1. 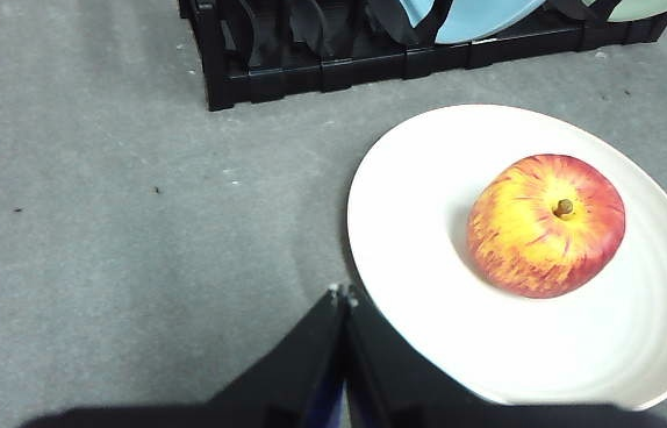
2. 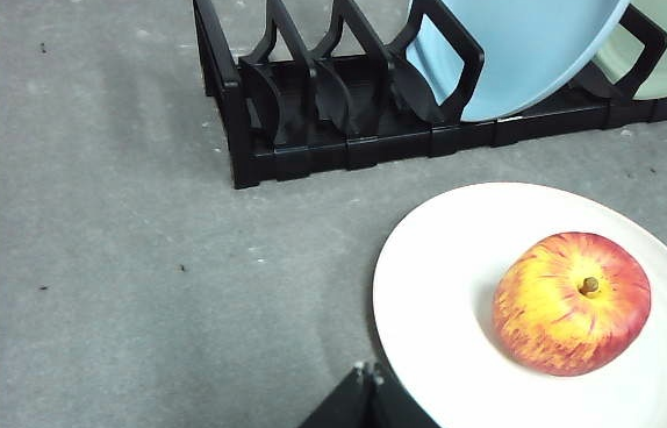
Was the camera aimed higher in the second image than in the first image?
yes

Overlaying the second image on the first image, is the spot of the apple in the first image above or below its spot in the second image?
above

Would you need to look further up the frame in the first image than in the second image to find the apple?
yes

